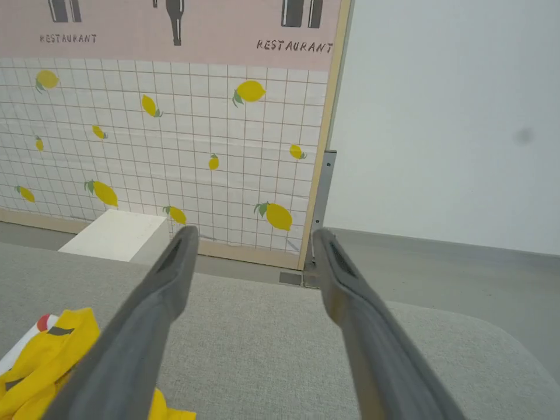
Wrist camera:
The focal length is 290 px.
what is distance of the garment at pixel <29, 373> to the camera
No need to be exact.

18 cm.

what is distance of pixel <424, 314> to the camera
No need to be exact.

42 cm.

what is distance of pixel <174, 181> to the camera
No need to be exact.

86 cm.

what is distance of pixel <462, 16> to the camera
No need to be exact.

76 cm.

what is distance of pixel <402, 225> to the camera
No need to be exact.

107 cm.

what is distance of pixel <493, 263> to the camera
No need to be exact.

111 cm.

what depth is pixel <105, 281> at
No need to be exact.

38 cm.

Please estimate how far pixel <105, 281> lies from the garment at pixel <29, 373>. No need to be exact.

21 cm.

